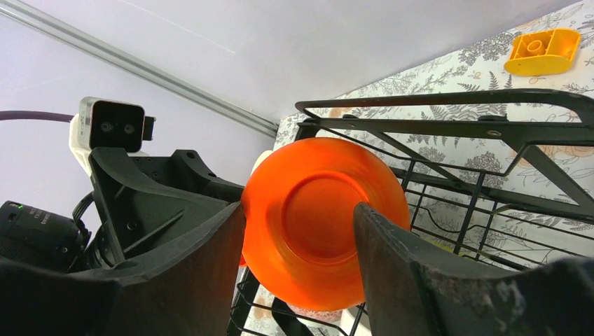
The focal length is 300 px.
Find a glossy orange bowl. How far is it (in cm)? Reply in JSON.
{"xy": [322, 174], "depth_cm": 16.6}
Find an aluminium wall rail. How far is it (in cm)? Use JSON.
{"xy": [129, 62], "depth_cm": 67.4}
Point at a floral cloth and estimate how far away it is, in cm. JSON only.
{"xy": [466, 70], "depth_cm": 43.6}
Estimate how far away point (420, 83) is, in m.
0.496
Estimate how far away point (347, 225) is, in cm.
15.9
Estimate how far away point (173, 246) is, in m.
0.092
